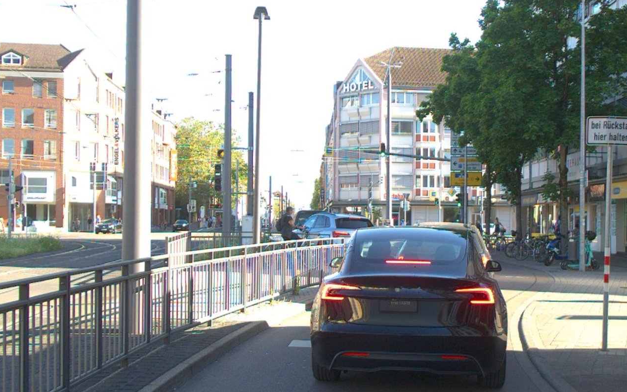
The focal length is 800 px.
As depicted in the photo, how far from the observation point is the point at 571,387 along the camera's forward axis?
7.17 meters

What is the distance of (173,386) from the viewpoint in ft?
22.9

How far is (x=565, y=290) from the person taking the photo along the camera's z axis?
17.1m

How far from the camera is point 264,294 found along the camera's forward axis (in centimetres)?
1252

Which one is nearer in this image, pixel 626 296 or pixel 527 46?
pixel 626 296

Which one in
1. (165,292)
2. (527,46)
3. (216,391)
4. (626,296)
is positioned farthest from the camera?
(527,46)

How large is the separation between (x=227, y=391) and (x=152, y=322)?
149 centimetres

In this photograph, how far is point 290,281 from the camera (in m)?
14.0

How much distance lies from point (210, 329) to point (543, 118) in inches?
799

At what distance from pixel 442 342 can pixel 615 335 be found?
4692 mm

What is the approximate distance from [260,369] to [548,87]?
23624mm

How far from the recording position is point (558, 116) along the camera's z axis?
2866cm

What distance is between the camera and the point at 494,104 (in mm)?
28148

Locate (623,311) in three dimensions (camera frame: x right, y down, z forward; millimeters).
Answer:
(5294, 1881, 13303)

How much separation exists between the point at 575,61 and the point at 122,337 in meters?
23.3

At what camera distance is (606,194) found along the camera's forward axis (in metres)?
37.7

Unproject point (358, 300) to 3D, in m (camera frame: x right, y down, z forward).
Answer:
(0.40, 0.87, 6.91)

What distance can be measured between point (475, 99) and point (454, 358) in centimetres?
2445

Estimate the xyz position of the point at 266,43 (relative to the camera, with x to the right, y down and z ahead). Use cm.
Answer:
(-76, -236, 1310)

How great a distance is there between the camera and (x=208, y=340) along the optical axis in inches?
367

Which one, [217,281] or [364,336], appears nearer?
[364,336]

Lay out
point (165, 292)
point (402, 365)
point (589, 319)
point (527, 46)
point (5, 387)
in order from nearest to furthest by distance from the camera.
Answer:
point (5, 387)
point (402, 365)
point (165, 292)
point (589, 319)
point (527, 46)

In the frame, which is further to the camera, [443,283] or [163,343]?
[163,343]
